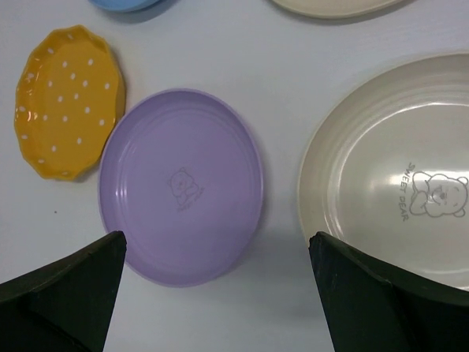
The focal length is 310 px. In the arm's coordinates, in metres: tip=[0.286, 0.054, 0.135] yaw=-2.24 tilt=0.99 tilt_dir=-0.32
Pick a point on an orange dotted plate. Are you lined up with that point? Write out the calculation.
Orange dotted plate: at (70, 98)
Where the gripper would land if lowered straight down: (294, 223)
Gap right in the picture ~ -0.288 m
Gap up in the picture ~ 0.159 m
Picture right, in the arm's axes = (cos(yaw), sin(yaw)) = (cos(-2.24), sin(-2.24)) = (-0.620, -0.784)
Picture up, in the arm's axes = (-sin(yaw), cos(yaw)) = (0.784, -0.620)
Move = gap right * picture right + gap up * picture up = -0.288 * (-0.620, -0.784) + 0.159 * (0.784, -0.620) = (0.303, 0.127) m
New position = tip + move = (0.286, 0.054) + (0.303, 0.127) = (0.589, 0.181) m
Distance to move = sqrt(0.303**2 + 0.127**2) = 0.329 m
Lined up (within 0.02 m)? 0.329 >= 0.02, so no
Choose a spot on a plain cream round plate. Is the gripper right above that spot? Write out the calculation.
Plain cream round plate: at (384, 179)
Where the gripper would land if lowered straight down: (294, 223)
Gap right in the picture ~ 0.074 m
Gap up in the picture ~ 0.037 m
Picture right, in the arm's axes = (cos(yaw), sin(yaw)) = (cos(-2.24), sin(-2.24)) = (-0.620, -0.784)
Picture up, in the arm's axes = (-sin(yaw), cos(yaw)) = (0.784, -0.620)
Move = gap right * picture right + gap up * picture up = 0.074 * (-0.620, -0.784) + 0.037 * (0.784, -0.620) = (-0.017, -0.081) m
New position = tip + move = (0.286, 0.054) + (-0.017, -0.081) = (0.269, -0.027) m
Distance to move = sqrt((-0.017)**2 + (-0.081)**2) = 0.083 m
Lined up (within 0.02 m)? 0.083 >= 0.02, so no
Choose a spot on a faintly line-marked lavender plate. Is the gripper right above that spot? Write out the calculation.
Faintly line-marked lavender plate: at (180, 173)
Where the gripper would land if lowered straight down: (294, 223)
Gap right in the picture ~ -0.117 m
Gap up in the picture ~ 0.051 m
Picture right, in the arm's axes = (cos(yaw), sin(yaw)) = (cos(-2.24), sin(-2.24)) = (-0.620, -0.784)
Picture up, in the arm's axes = (-sin(yaw), cos(yaw)) = (0.784, -0.620)
Move = gap right * picture right + gap up * picture up = -0.117 * (-0.620, -0.784) + 0.051 * (0.784, -0.620) = (0.113, 0.060) m
New position = tip + move = (0.286, 0.054) + (0.113, 0.060) = (0.399, 0.114) m
Distance to move = sqrt(0.113**2 + 0.060**2) = 0.128 m
Lined up (within 0.02 m)? 0.128 >= 0.02, so no
